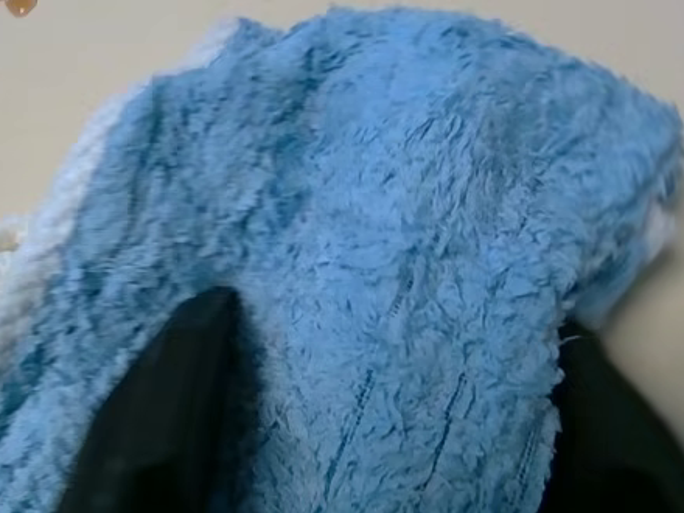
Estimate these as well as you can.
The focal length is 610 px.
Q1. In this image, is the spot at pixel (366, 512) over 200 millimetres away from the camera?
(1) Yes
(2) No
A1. 2

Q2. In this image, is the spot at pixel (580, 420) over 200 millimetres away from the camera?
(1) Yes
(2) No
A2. 2

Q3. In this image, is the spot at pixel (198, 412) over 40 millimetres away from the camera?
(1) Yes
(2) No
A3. 1

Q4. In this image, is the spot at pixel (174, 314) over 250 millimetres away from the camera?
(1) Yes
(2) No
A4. 2

